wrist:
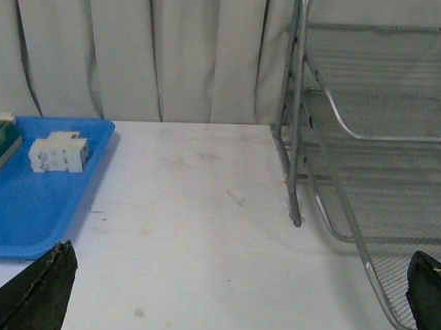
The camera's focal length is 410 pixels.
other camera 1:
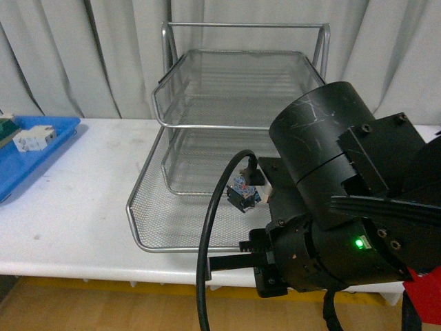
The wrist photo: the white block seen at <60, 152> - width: 8 cm
